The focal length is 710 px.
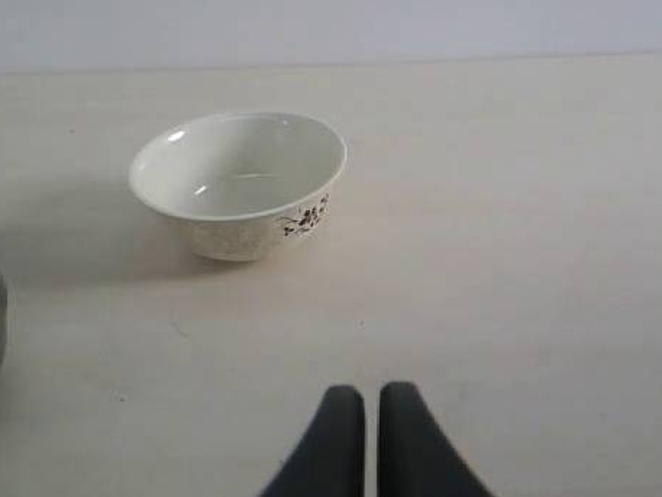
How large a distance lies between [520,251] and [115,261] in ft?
0.798

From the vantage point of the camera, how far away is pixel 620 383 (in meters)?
0.337

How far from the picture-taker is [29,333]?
39.1 cm

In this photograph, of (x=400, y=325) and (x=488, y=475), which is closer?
(x=488, y=475)

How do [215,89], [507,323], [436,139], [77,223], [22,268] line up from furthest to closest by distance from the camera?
[215,89] > [436,139] > [77,223] > [22,268] > [507,323]

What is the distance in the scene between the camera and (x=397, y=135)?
55.2cm

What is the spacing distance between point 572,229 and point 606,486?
0.187 meters

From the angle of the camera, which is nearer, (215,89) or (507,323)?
(507,323)

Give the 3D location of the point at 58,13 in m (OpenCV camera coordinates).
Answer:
(-0.240, -0.208, 0.652)

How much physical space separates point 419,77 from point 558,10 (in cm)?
13.9

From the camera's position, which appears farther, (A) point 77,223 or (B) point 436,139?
(B) point 436,139

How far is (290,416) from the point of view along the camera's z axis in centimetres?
33.4

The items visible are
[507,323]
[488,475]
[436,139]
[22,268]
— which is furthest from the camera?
[436,139]

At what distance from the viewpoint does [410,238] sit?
1.443 feet

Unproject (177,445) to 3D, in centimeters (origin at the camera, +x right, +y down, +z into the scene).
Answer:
(-6.8, 8.8, 32.5)

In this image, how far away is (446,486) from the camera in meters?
0.083

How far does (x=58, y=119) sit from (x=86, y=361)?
0.978 ft

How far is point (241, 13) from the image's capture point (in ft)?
2.123

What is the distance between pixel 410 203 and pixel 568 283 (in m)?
0.121

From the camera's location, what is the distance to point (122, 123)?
0.591 metres

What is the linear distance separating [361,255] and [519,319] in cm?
10.3

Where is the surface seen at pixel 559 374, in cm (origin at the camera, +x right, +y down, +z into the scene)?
(11.2, 6.2, 34.4)

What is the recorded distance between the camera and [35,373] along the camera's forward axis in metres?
0.367
